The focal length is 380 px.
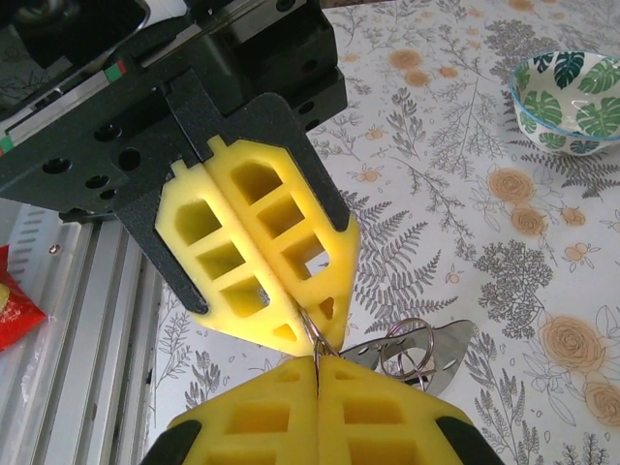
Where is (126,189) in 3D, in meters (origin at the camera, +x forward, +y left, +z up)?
(0.097, 0.048, 0.011)

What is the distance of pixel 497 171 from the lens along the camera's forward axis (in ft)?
1.180

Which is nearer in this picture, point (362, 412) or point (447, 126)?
point (362, 412)

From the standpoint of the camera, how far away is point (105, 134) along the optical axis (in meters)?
0.099

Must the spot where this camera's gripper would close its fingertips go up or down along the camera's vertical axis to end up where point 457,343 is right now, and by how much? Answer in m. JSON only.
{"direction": "down", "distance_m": 0.046}

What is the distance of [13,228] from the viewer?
1.196 feet

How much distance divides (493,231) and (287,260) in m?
0.278

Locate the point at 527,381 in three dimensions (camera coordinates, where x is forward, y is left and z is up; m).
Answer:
(0.259, -0.149, -0.103)

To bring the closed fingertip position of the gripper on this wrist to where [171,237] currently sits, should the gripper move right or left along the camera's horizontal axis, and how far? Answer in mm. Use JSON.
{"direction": "left", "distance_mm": 37}

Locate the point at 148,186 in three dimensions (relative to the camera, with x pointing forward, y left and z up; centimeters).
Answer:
(9.6, 4.2, 1.2)

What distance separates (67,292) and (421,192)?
32.6 centimetres

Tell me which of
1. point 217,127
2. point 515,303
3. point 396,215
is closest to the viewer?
point 217,127

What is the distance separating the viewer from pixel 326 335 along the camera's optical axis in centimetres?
10.3

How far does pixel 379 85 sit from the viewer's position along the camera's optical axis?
44.1cm

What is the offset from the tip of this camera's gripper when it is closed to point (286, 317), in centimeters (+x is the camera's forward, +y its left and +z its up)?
(0.6, 0.8, 1.3)

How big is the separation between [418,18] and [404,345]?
1.481 ft

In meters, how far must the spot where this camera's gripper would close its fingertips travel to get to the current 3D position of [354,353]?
0.193

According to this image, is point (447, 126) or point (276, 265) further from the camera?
point (447, 126)

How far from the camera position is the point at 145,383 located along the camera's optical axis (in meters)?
0.292

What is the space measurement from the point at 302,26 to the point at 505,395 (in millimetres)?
261

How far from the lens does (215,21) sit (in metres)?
0.101

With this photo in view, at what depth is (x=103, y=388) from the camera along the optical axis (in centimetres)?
28.0

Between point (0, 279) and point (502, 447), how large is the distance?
1.308 ft

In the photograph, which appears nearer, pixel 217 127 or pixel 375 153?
pixel 217 127

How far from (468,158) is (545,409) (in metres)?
0.226

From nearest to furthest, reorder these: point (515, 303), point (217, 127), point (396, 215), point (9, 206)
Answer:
point (217, 127) < point (515, 303) < point (396, 215) < point (9, 206)

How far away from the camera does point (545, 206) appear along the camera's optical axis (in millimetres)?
335
